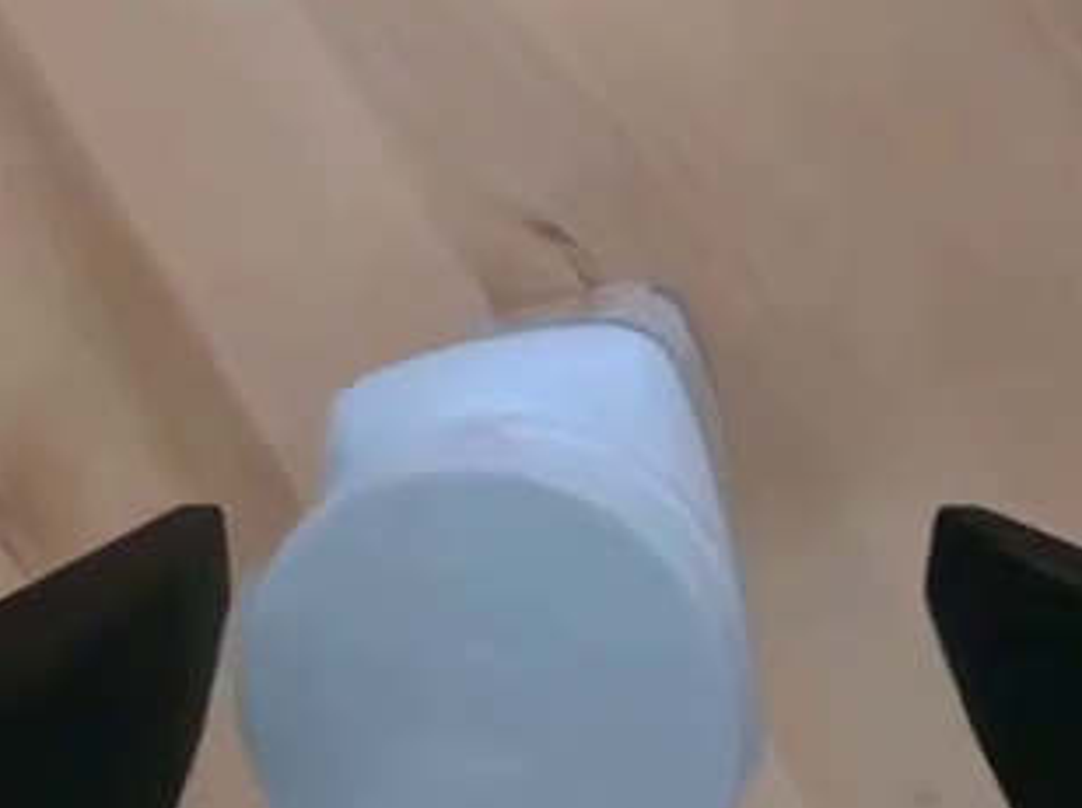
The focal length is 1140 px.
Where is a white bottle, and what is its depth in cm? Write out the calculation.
Location: (502, 634)
Endpoints: (237, 684), (745, 596)
Size in pixels = sqrt((745 - 237)**2 + (684 - 596)**2) = 516 px
Real size ~ 4.0 cm
Distance from the camera = focal length * real size / size in pixels = 1140 * 4.0 / 516 = 8.8 cm
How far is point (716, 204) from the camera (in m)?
0.158
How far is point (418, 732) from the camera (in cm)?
8.6
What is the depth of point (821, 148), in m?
0.154
